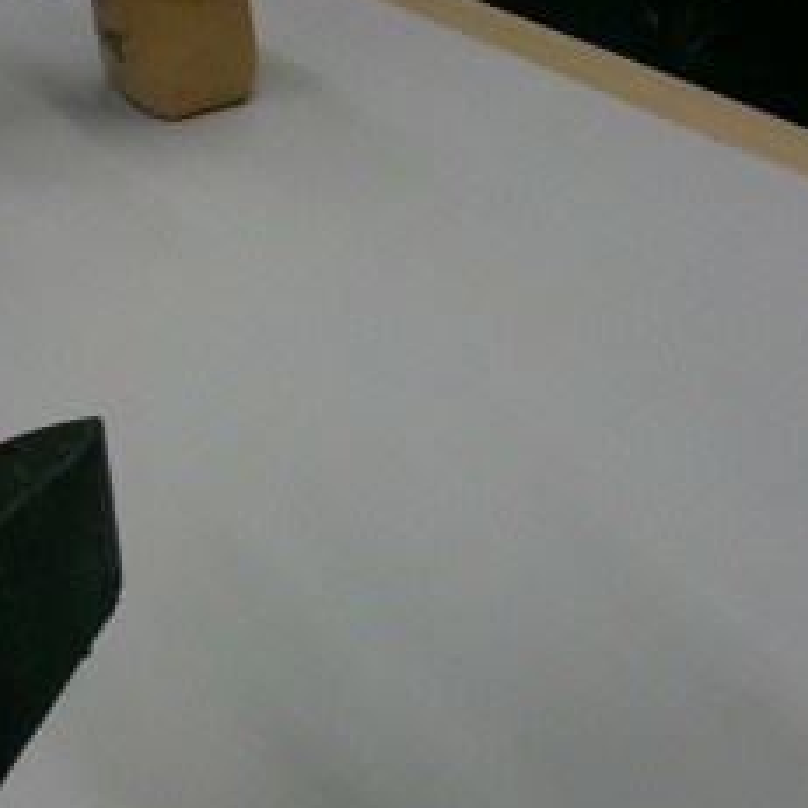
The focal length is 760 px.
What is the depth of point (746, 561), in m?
0.202
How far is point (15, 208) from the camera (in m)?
0.310
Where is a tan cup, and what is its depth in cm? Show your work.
Location: (176, 22)
Edges: (103, 48), (257, 48)
Size in pixels = 257 - 103 = 154 px
True size ≈ 7.2 cm
Depth = focal length · true size / size in pixels = 760 · 7.2 / 154 = 35.5 cm
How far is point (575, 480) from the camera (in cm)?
22.0
